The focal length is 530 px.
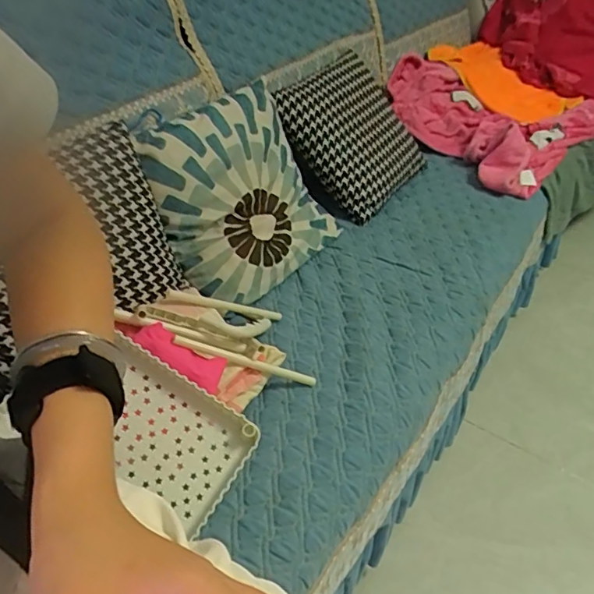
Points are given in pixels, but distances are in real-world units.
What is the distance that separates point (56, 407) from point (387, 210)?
1.071 metres

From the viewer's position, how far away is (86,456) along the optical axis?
0.873 feet

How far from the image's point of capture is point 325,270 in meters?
1.086

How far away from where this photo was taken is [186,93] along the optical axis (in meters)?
1.012

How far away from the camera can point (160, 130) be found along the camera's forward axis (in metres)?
0.900

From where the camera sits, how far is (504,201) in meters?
1.284

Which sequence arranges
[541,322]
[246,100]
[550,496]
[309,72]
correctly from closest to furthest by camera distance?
[246,100], [550,496], [309,72], [541,322]

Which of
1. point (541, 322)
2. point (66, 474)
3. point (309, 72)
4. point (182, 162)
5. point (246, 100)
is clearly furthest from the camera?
point (541, 322)

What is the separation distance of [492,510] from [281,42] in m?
1.150

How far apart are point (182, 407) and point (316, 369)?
9.55 inches

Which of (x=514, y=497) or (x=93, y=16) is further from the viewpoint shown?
(x=514, y=497)

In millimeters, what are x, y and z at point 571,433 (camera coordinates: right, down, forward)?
(646, 320, 1253)

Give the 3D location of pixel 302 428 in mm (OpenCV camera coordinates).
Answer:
(7, 190, 768)

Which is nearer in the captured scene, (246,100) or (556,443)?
(246,100)

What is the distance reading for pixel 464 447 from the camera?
121.8 cm

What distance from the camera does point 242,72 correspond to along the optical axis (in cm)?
112.5

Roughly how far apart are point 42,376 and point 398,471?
24.41 inches

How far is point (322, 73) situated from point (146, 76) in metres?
0.554

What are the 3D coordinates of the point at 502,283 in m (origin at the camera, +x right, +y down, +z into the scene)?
(0.430, -0.029, 1.115)

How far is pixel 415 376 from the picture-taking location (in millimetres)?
856

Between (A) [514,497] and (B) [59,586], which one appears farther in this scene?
(A) [514,497]

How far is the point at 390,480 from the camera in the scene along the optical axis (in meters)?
0.777

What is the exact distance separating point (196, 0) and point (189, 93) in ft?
0.673
